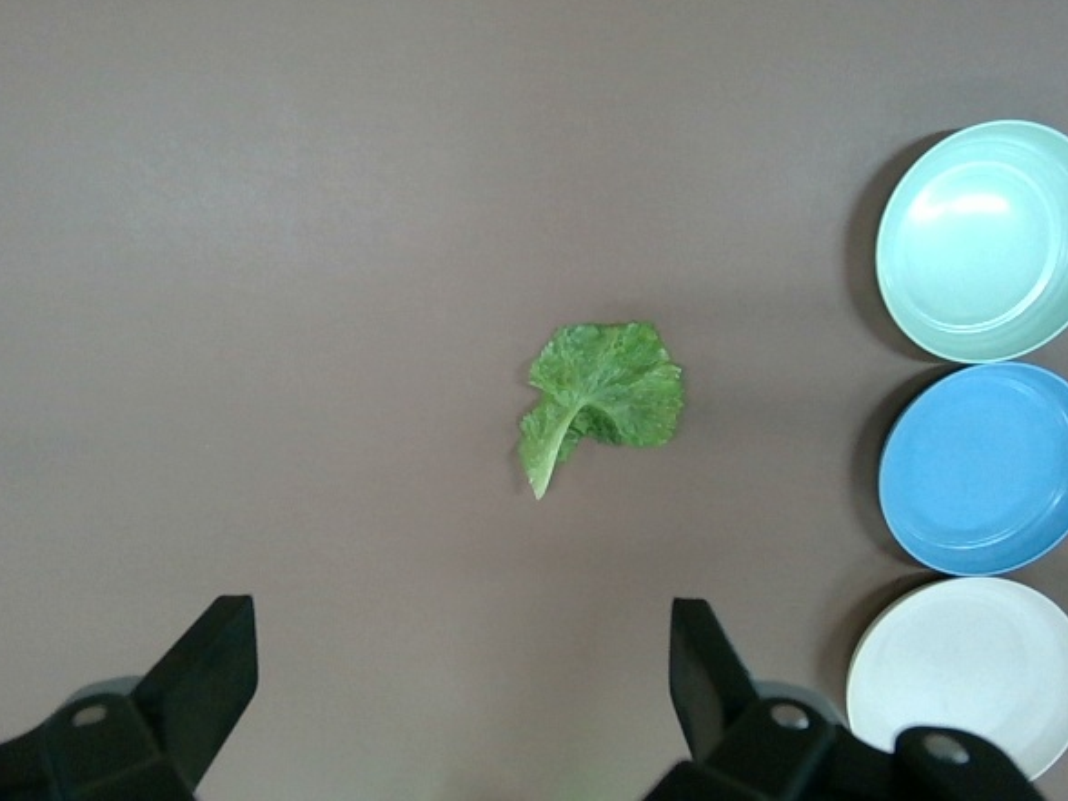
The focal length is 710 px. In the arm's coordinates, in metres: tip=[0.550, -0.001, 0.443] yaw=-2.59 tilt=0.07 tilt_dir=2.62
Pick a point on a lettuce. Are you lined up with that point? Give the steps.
Lettuce: pixel (607, 382)
Where the gripper would land: (478, 368)
Error right in the image ≈ 0.109 m
Error up in the image ≈ -0.012 m
Image right, in the arm's axes = (cos(yaw), sin(yaw)) = (cos(-2.59), sin(-2.59)) = (-0.852, -0.524)
Image up, in the arm's axes = (-sin(yaw), cos(yaw)) = (0.524, -0.852)
Move = error right × image right + error up × image up = 0.109 × (-0.852, -0.524) + (-0.012) × (0.524, -0.852) = (-0.099, -0.047) m
Goal = tip + move = (0.550, -0.001) + (-0.099, -0.047) = (0.451, -0.048) m
Distance to move = √((-0.099)² + (-0.047)²) = 0.110 m
Lined up (within 0.02 m)? 0.110 ≥ 0.02, so no
